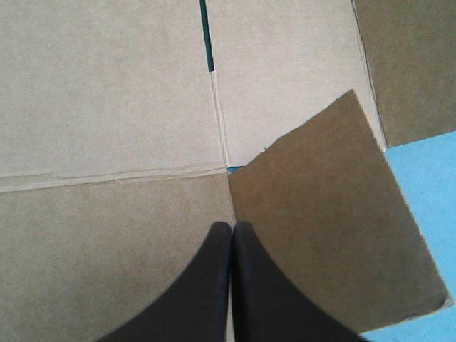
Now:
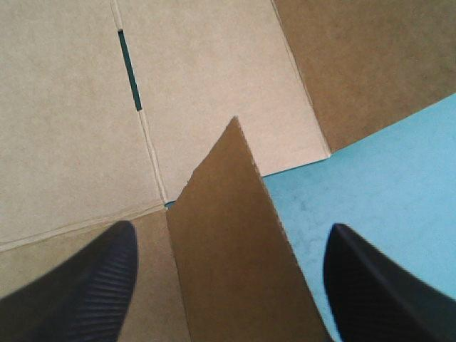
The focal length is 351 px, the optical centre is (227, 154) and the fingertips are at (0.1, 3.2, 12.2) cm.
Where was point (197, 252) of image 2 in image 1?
[271, 216]
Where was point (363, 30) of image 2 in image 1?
[450, 36]
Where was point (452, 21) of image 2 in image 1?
out of view
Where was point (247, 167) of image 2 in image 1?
[365, 139]
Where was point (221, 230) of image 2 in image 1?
[312, 197]
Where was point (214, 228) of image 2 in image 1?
[301, 195]
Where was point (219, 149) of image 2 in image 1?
[322, 120]
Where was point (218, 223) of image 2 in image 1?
[308, 190]
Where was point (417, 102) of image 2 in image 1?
out of view
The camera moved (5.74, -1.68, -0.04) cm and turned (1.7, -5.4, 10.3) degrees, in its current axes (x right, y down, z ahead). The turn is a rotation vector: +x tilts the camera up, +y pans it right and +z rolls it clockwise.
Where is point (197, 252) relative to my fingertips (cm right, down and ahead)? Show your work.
In image 1: (271, 216)
Lens distortion: small
With the camera's turn undone = (271, 216) rotated by (-1.7, 5.4, -10.3) degrees = (317, 216)
Parallax in x = 317 - 197 = 120 px
Pixels from centre = 317 - 227 = 90 px
Depth = (focal length × move right - pixels from centre × move ahead) / parallax = (351 × 5.74 - 90 × (-0.04)) / 120 = (2014.74 - (-3.6)) / 120 = 2018.34 / 120 = 16.8 cm
Right of the camera = (x - centre x) × depth / focal length = (197 - 227) × 16.8 / 351 = -1.4 cm
Down from the camera = (y - centre y) × depth / focal length = (252 - 154) × 16.8 / 351 = 4.7 cm
Offset = (right, down, depth) - fingertips = (-1.4, 4.7, 16.8) - (0.1, 3.2, 12.2) = (-1.5, 1.5, 4.6) cm
Is that point where the fingertips would close? no
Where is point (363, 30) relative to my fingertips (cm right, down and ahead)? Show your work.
In image 1: (450, 36)
Lens distortion: small
With the camera's turn undone = (450, 36) rotated by (-1.7, 5.4, -10.3) degrees = (470, -3)
Parallax in x = 470 - 363 = 107 px
Pixels from centre = 470 - 227 = 243 px
Depth = (focal length × move right - pixels from centre × move ahead) / parallax = (351 × 5.74 - 243 × (-0.04)) / 107 = (2014.74 - (-9.72)) / 107 = 2024.46 / 107 = 18.9 cm
Right of the camera = (x - centre x) × depth / focal length = (363 - 227) × 18.9 / 351 = 7.3 cm
Down from the camera = (y - centre y) × depth / focal length = (30 - 154) × 18.9 / 351 = -6.7 cm
Offset = (right, down, depth) - fingertips = (7.3, -6.7, 18.9) - (0.1, 3.2, 12.2) = (7.2, -9.9, 6.7) cm
Is that point where the fingertips would close? no
